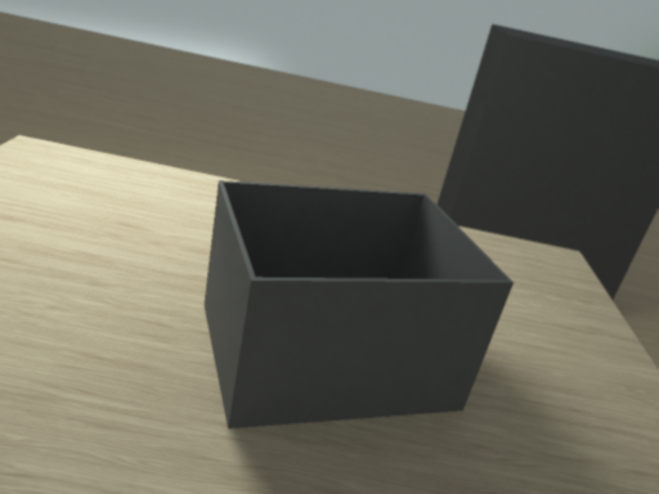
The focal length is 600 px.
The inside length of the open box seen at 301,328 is 262 mm.
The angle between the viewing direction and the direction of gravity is 63 deg.
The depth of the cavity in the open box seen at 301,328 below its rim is 171 mm.
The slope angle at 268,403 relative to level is 90 deg.
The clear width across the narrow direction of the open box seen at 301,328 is 205 mm.
